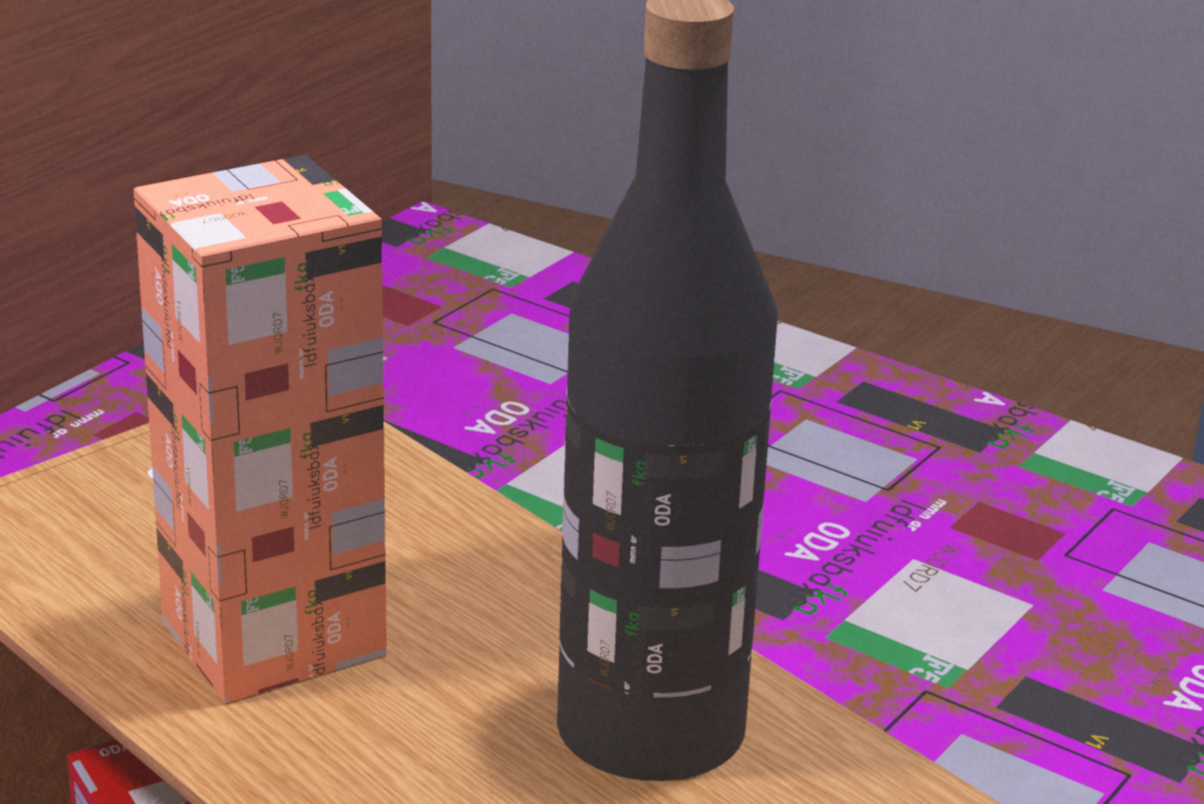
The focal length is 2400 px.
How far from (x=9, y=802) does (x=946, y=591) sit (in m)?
0.657

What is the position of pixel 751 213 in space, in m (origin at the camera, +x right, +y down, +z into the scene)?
(0.250, -0.316, 4.028)

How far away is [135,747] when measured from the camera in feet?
3.090

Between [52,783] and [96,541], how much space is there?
0.622ft

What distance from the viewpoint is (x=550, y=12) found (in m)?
4.025

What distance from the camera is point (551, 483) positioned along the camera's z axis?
1684 mm

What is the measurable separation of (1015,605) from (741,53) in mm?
2441

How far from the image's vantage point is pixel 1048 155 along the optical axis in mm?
3758

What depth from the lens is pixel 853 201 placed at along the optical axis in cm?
393.7

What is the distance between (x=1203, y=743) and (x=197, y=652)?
0.710 meters

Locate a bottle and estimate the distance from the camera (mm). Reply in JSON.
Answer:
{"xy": [667, 436], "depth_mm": 857}

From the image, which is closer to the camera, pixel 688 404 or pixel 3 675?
pixel 688 404

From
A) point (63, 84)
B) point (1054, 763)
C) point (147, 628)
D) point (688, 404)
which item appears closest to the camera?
point (688, 404)

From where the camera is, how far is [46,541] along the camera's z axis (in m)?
1.066

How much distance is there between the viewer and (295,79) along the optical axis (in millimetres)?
1902

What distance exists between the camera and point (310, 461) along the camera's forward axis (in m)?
0.934

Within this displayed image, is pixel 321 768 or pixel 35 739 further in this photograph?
pixel 35 739

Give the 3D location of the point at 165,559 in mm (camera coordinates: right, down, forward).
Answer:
(-180, 65, 991)
